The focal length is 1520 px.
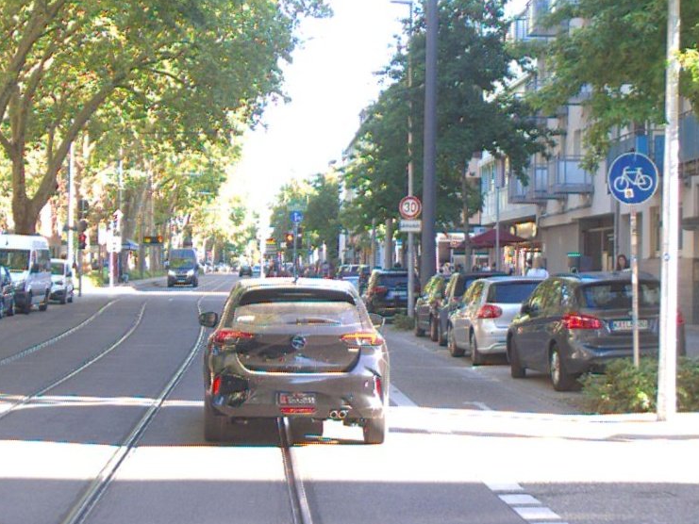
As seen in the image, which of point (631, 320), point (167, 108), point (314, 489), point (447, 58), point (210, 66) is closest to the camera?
point (314, 489)

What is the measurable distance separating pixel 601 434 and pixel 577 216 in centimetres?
3758

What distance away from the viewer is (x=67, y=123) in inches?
3024

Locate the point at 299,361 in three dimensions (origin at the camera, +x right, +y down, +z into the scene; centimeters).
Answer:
(-43, 81, 1308)

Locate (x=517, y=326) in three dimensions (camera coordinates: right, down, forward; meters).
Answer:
(2.63, 0.97, 23.87)

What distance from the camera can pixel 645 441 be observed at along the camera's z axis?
1465 cm

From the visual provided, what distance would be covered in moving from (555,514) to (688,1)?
9.16m

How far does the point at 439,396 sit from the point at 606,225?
30.8 metres

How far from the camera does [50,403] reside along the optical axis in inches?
690

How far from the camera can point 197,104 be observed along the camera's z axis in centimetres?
7107

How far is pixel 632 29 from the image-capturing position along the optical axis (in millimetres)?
17746

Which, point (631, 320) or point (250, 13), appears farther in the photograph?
point (250, 13)

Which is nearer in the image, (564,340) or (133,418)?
(133,418)

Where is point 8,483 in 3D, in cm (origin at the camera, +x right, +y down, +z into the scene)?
(-248, 154, 1104)

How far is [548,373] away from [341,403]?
11124 mm

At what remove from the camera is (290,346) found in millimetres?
13157

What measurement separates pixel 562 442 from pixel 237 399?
3.20 meters

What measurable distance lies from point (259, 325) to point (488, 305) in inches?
543

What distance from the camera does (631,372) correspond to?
18445 millimetres

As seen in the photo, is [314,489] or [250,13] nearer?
[314,489]

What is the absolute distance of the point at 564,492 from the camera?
1088cm

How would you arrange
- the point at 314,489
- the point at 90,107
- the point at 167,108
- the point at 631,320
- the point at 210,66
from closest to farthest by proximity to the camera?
the point at 314,489
the point at 631,320
the point at 210,66
the point at 90,107
the point at 167,108

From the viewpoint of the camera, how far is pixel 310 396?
13083mm
